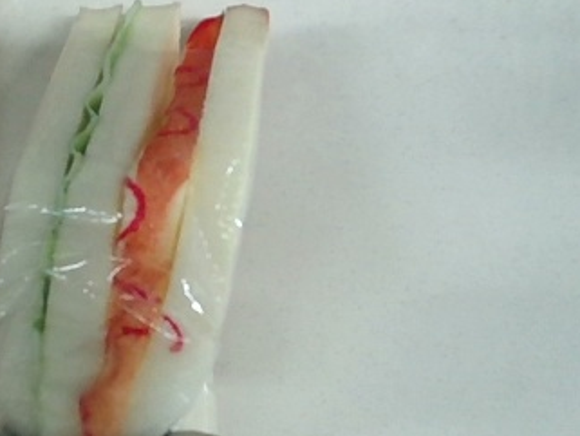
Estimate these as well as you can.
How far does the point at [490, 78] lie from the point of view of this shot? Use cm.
23.0
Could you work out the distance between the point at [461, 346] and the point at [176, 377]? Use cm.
15.0
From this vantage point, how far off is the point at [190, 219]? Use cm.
14.0
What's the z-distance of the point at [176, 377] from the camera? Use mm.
128
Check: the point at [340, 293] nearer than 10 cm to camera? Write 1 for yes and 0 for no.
0
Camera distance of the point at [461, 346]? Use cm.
25.5
